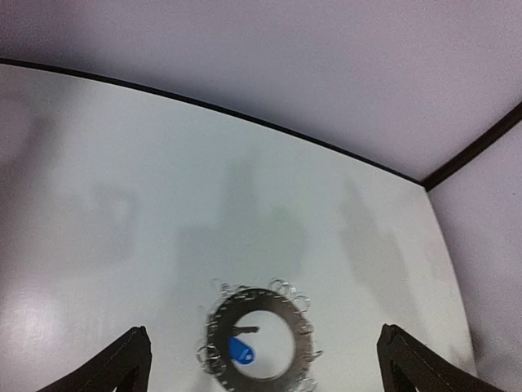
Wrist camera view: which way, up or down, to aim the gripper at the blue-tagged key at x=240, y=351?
down
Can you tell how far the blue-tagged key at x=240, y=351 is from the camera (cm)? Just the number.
28.1
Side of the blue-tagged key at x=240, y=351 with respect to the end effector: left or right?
left
